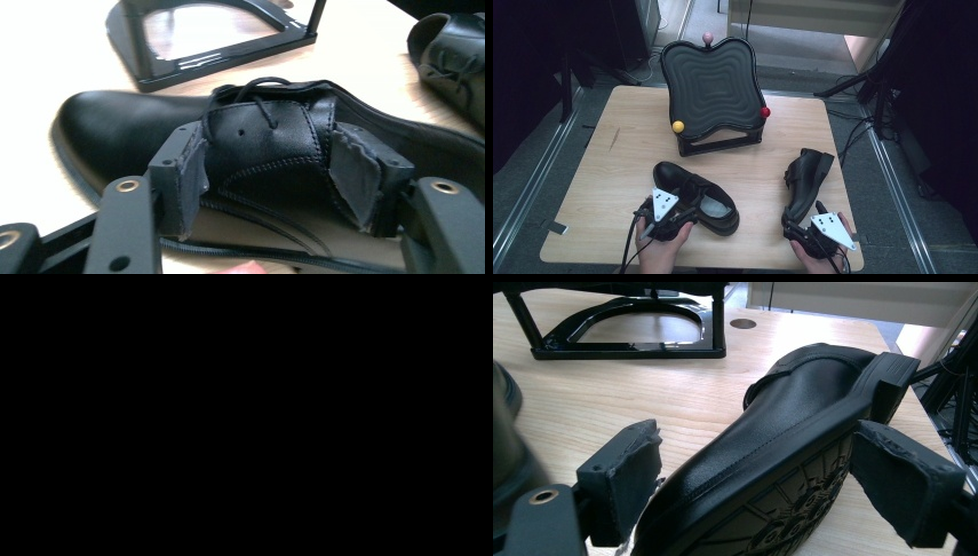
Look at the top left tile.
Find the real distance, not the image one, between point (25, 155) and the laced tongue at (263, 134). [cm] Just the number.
20.0

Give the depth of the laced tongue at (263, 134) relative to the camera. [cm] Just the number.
12.5

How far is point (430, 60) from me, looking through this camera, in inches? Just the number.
11.5

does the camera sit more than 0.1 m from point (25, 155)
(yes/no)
Yes.

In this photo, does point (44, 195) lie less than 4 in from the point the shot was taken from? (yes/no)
No.

